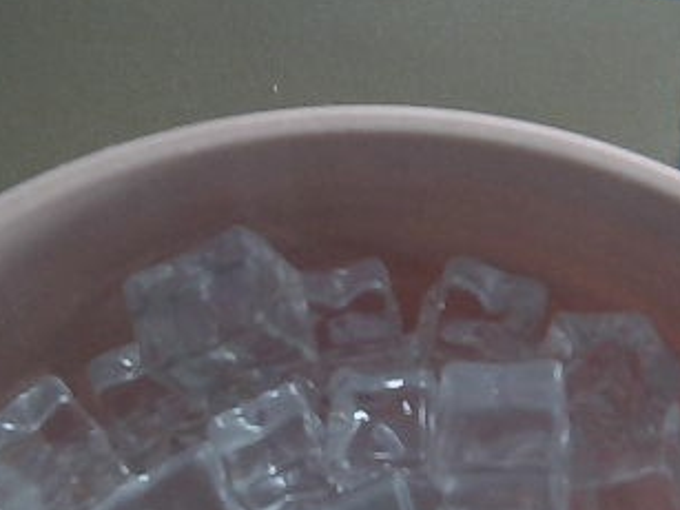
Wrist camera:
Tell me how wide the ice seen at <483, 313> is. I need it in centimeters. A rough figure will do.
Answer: ~2 cm
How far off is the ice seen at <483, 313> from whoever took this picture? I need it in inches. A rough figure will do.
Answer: ~7 in
